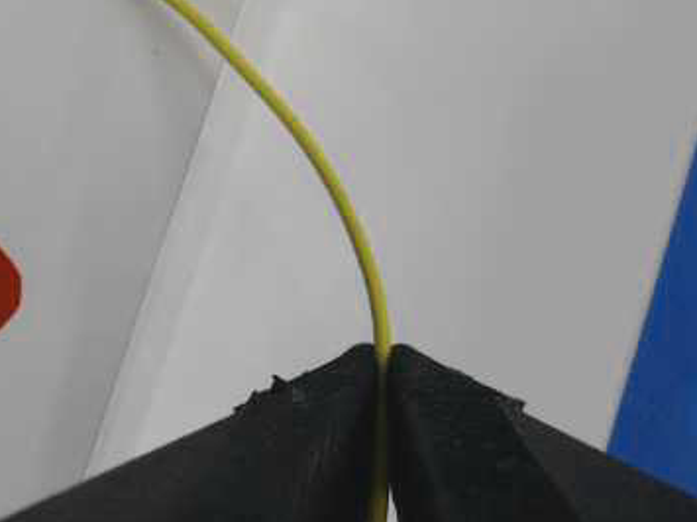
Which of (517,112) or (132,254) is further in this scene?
(517,112)

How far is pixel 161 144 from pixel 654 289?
96mm

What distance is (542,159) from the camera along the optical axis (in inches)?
8.54

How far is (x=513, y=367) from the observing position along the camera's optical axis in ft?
0.710

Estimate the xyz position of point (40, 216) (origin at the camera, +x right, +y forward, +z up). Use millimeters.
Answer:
(-45, 184, 6)

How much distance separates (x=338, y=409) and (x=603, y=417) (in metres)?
0.107

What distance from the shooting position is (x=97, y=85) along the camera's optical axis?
186mm

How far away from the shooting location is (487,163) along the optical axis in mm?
215

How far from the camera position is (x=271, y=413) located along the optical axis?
12.2 centimetres

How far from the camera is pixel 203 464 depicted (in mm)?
100

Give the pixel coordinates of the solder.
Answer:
[328,163]

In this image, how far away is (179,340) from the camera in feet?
0.676

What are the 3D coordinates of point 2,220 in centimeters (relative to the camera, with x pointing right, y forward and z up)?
(-5.0, 18.4, 0.6)

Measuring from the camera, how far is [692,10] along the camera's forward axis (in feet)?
0.727

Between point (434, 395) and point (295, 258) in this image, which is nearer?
point (434, 395)

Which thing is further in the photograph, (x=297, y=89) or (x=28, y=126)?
(x=297, y=89)
